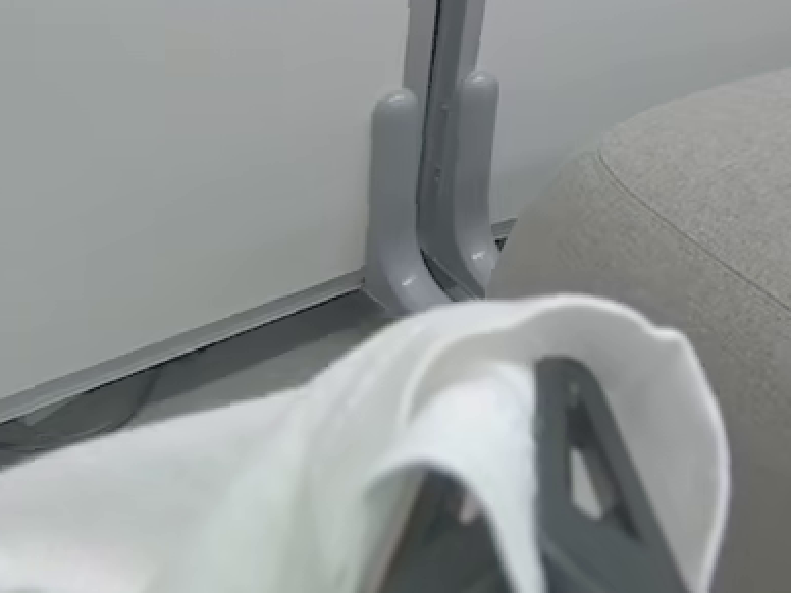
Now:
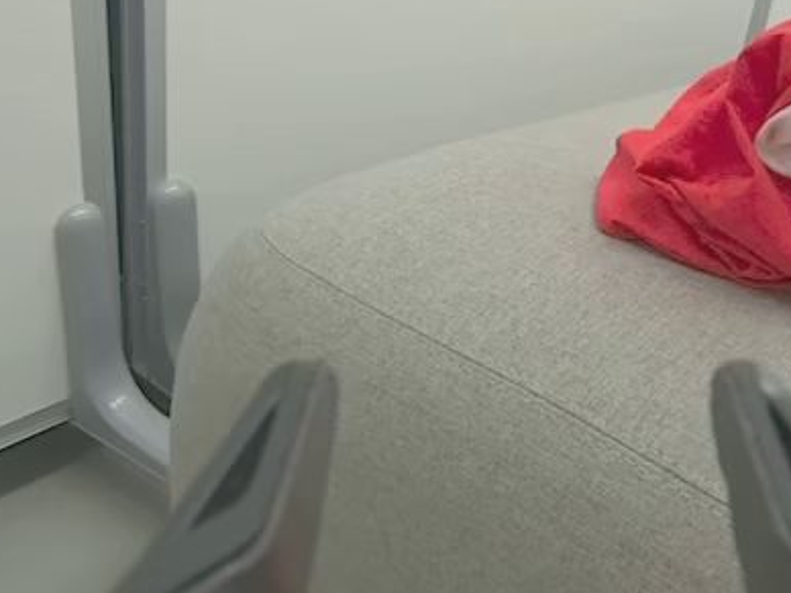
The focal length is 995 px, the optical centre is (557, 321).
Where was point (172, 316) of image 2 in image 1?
[463, 201]
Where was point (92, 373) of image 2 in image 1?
[387, 249]
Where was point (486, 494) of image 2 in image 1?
out of view
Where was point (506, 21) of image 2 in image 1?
out of view
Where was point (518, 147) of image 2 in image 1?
out of view
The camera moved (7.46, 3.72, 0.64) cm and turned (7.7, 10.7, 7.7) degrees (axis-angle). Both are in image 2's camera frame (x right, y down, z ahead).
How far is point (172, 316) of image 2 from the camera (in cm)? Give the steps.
Match in image 1: (463, 201)
Lens distortion: small
Without the rotation = (463, 201) rotated by (-7.7, -10.7, -7.7) degrees = (265, 360)
Parallax in x = 265 - 172 = 93 px
Pixels from centre = 265 - 557 = -292 px
Depth = (focal length * move right - pixels from centre * move ahead) / parallax = (995 * 7.46 - (-292) * 0.64) / 93 = (7422.7 - (-186.88)) / 93 = 7609.58 / 93 = 81.8 cm
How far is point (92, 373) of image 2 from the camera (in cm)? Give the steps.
Match in image 1: (387, 249)
Lens distortion: small
Without the rotation = (387, 249) rotated by (-7.7, -10.7, -7.7) degrees = (188, 420)
Parallax in x = 188 - 92 = 96 px
Pixels from centre = 188 - 557 = -369 px
Depth = (focal length * move right - pixels from centre * move ahead) / parallax = (995 * 7.46 - (-369) * 0.64) / 96 = (7422.7 - (-236.16)) / 96 = 7658.86 / 96 = 79.8 cm
